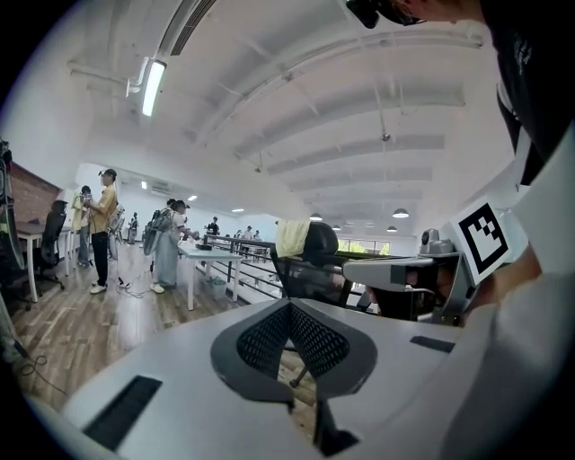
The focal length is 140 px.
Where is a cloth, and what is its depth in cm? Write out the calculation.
Pixel: (292, 232)
Edges: (292, 221), (292, 255)
Apparent size = 255 − 221 = 34 px
Real size ≈ 13.8 cm
Distance from the camera = focal length × real size / apparent size = 140 × 13.8 / 34 = 56.8 cm
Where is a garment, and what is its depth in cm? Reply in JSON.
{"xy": [166, 250], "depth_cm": 184.4}
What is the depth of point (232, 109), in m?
2.054
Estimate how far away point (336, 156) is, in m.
3.404
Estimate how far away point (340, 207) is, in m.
5.759
